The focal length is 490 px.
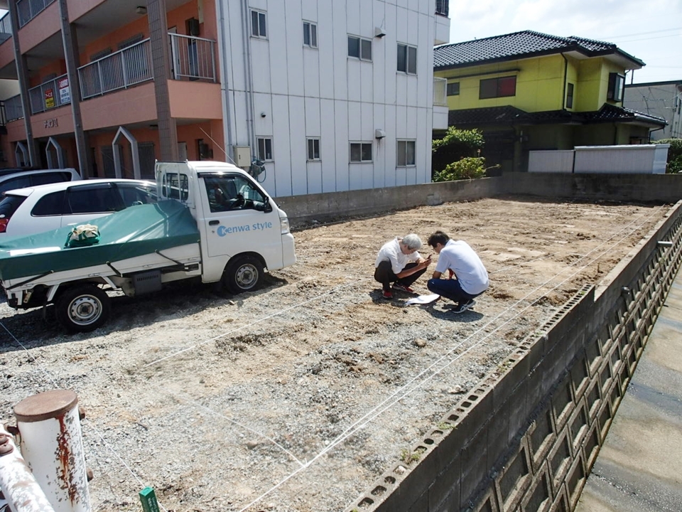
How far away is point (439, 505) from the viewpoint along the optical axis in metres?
3.03

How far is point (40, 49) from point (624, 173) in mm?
21583

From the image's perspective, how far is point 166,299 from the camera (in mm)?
6699

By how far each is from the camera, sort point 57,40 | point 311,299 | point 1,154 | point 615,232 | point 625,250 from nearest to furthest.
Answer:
point 311,299 < point 625,250 < point 615,232 < point 57,40 < point 1,154

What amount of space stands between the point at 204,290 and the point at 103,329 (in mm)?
1694

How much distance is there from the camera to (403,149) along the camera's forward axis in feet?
55.7

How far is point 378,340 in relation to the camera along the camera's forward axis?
521 cm

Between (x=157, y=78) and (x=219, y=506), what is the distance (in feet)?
33.6

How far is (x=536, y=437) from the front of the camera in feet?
15.6

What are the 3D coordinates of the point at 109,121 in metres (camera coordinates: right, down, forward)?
(-6.21, -3.59, 13.05)

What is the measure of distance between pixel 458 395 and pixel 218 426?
1955mm

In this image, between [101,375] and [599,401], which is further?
[599,401]

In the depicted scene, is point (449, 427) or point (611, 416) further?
point (611, 416)

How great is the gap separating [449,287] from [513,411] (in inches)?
83.1

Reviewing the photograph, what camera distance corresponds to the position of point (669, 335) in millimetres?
10797

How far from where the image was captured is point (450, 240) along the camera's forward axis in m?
6.20

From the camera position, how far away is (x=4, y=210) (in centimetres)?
681

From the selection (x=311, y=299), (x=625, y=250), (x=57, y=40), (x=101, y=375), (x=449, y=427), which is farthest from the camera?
(x=57, y=40)

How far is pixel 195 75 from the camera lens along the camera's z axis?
445 inches

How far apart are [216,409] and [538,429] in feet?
10.3

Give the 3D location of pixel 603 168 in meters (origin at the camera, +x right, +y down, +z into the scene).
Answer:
(10.27, -3.41, 19.03)

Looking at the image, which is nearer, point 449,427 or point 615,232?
point 449,427

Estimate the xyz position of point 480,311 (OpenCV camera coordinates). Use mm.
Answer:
(1768, 697, 6160)
